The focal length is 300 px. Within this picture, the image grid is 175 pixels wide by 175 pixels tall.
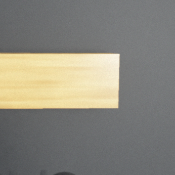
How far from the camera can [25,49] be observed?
9.65 inches

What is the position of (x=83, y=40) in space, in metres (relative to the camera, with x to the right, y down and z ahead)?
(-0.003, -0.039, 0.249)

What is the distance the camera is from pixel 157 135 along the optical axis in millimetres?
267

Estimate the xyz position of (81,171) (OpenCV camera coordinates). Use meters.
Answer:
(-0.005, 0.072, 0.264)

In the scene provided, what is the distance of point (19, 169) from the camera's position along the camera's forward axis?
0.258 metres

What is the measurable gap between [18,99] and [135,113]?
0.337 feet

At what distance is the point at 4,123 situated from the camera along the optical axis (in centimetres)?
25.1

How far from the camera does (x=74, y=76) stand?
215 millimetres

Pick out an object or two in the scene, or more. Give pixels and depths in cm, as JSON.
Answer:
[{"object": "block", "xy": [43, 80], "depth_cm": 21.3}]

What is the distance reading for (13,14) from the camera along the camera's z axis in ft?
0.789

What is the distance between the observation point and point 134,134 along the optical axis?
265mm

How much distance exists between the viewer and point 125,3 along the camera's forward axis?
0.249 m
